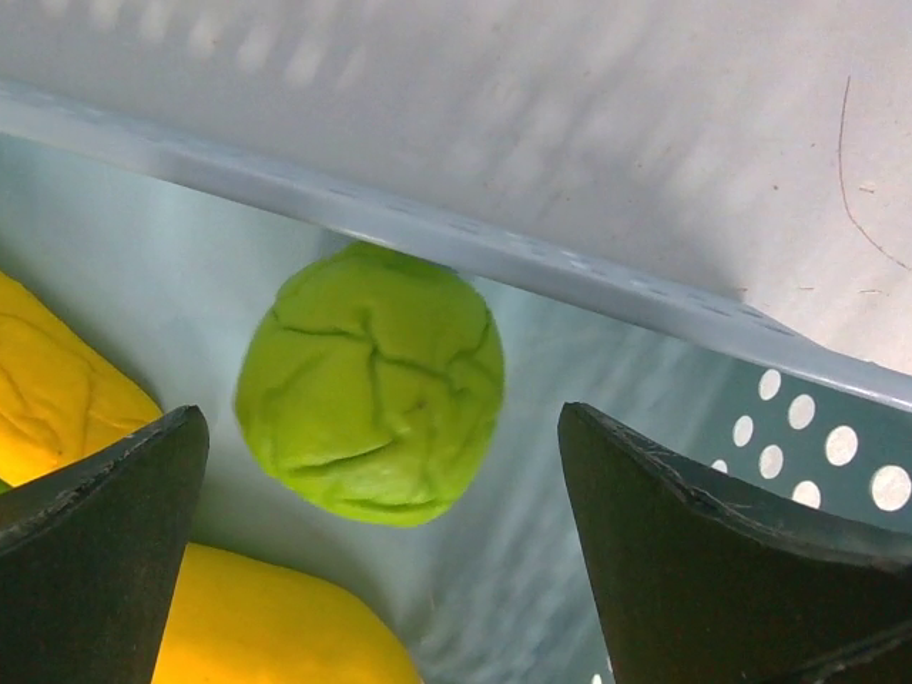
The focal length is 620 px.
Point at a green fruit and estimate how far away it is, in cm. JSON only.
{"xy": [369, 382], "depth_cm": 13.8}
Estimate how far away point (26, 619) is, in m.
0.076
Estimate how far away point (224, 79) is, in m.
0.174
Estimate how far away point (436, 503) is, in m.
0.146
